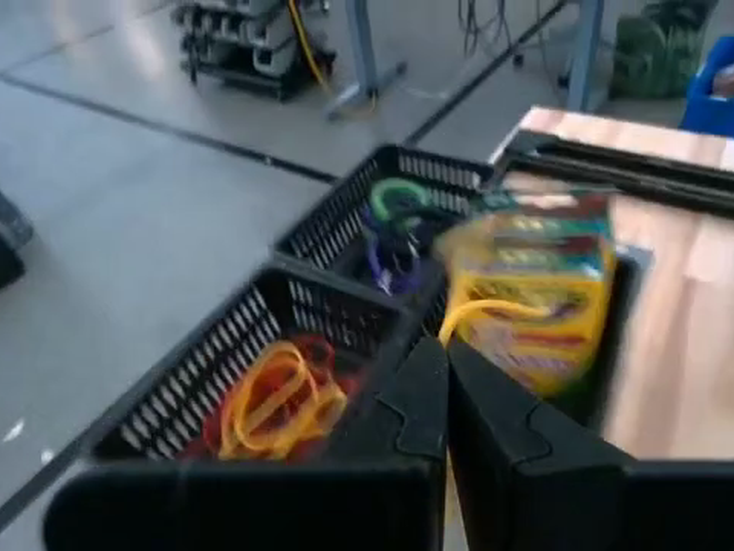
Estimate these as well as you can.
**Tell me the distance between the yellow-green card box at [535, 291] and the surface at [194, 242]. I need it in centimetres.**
200.1 centimetres.

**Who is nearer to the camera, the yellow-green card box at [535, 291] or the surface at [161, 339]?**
The yellow-green card box at [535, 291].

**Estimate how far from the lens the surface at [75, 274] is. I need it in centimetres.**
205.4 centimetres.

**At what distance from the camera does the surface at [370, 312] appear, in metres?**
0.307 metres.

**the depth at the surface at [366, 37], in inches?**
100.8 inches.

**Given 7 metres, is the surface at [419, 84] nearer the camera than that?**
Yes.

